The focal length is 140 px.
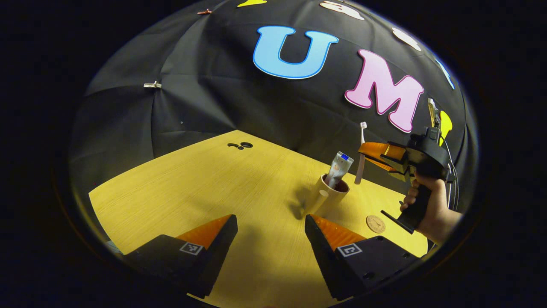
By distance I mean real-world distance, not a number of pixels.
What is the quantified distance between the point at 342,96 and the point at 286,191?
0.425m

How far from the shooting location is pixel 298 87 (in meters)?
0.450

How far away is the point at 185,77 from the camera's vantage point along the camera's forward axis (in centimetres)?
44.8

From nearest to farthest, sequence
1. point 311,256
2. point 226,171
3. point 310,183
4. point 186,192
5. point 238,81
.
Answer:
point 311,256 < point 186,192 < point 226,171 < point 310,183 < point 238,81

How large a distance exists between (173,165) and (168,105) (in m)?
0.423

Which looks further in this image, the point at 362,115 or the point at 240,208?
the point at 362,115

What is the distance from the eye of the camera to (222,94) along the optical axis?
1.786 ft

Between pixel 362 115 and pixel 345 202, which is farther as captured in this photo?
pixel 362 115

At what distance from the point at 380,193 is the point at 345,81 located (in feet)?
1.808

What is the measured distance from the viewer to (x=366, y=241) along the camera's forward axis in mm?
64

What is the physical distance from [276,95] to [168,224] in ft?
1.881

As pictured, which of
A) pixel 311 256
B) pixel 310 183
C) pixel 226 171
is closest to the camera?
pixel 311 256

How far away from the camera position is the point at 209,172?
33.4 cm

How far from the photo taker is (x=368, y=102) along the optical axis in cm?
38.2

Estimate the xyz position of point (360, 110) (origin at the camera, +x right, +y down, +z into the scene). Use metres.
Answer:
(0.331, -0.205, 0.411)

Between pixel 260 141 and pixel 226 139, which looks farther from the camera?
pixel 260 141

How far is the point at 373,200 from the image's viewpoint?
40.6cm

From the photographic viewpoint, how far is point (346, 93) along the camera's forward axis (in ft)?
1.307

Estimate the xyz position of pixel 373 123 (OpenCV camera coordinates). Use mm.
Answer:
(394, -155, 418)

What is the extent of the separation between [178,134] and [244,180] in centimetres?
48.8

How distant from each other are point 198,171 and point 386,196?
760 mm

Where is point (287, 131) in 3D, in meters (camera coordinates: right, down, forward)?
(0.063, -0.132, 0.578)

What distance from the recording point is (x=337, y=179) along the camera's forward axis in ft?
0.940
